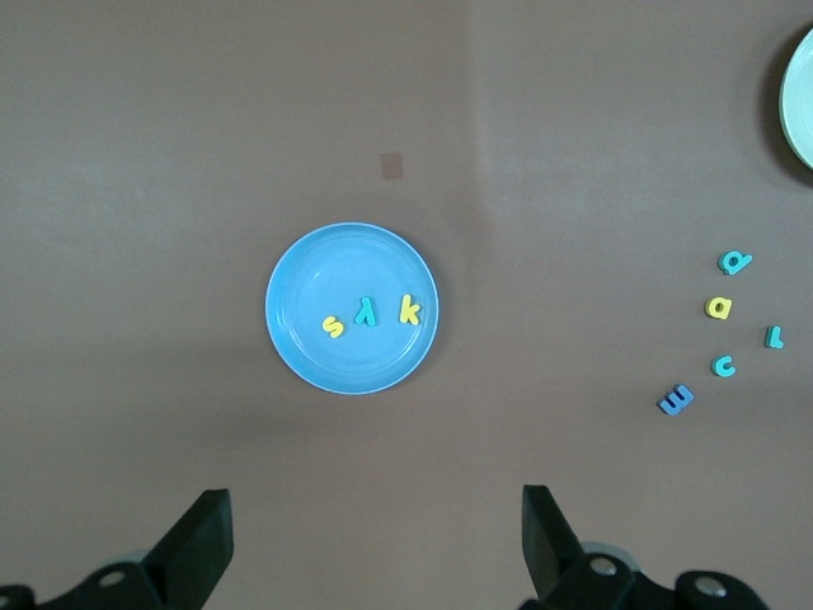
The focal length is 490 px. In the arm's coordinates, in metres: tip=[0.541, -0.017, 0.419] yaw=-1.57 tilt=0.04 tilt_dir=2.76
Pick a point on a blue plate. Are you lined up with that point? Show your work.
Blue plate: at (346, 263)
Spot straight below the gripper: (407, 317)
Error right in the image ≈ -0.071 m
Error up in the image ≈ 0.064 m
Image right, in the arm's axes = (cos(yaw), sin(yaw)) = (cos(-1.57), sin(-1.57)) = (0.001, -1.000)
Image up, in the arm's axes = (-sin(yaw), cos(yaw)) = (1.000, 0.001)
Move = error right × image right + error up × image up = -0.071 × (0.001, -1.000) + 0.064 × (1.000, 0.001) = (0.064, 0.071) m
New position = tip + move = (0.541, -0.017) + (0.064, 0.071) = (0.605, 0.054) m
Distance to move = √(0.064² + 0.071²) = 0.096 m
Lined up (within 0.02 m)? 0.096 ≥ 0.02, so no
